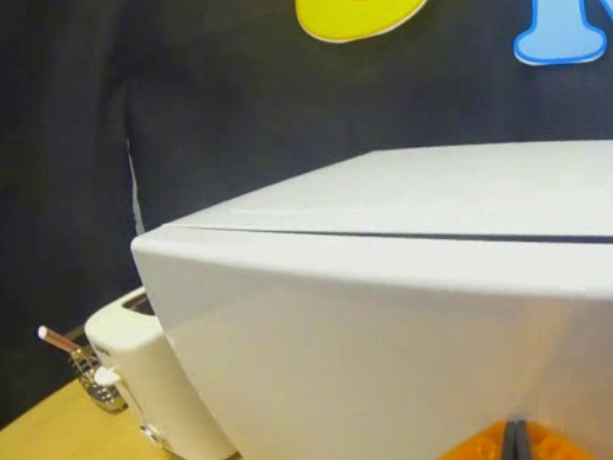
Q: the depth at point (188, 456)? Answer in a sentence.
A: I'd estimate 13.8 inches.
Q: So how far away from us is the white microwave at pixel (516, 335) in this picture? Answer in a sentence.
A: It's roughly 4.2 inches from the lens.
Q: Which one is closer up, point (313, 68) or point (527, 352)? Tell me briefly.
A: Point (527, 352), I think.
Q: i need the depth for point (519, 350)
Answer in a sentence.
A: It's roughly 4.2 inches from the lens.
Q: What's the depth of point (285, 439) in this frame? Answer in a sentence.
A: Its depth is about 8.8 inches.
Q: Which lies at a shorter distance from the camera: point (235, 77) or point (175, 253)? Answer in a sentence.
A: Point (175, 253) is nearer.
